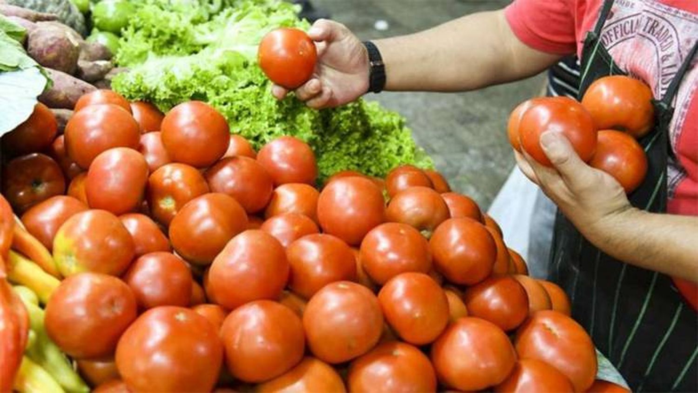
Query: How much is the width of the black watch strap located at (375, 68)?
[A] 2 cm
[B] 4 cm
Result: A
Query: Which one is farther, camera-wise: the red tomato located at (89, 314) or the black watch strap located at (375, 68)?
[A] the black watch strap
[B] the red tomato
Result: A
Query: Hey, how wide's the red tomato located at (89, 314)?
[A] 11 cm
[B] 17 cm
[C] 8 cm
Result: C
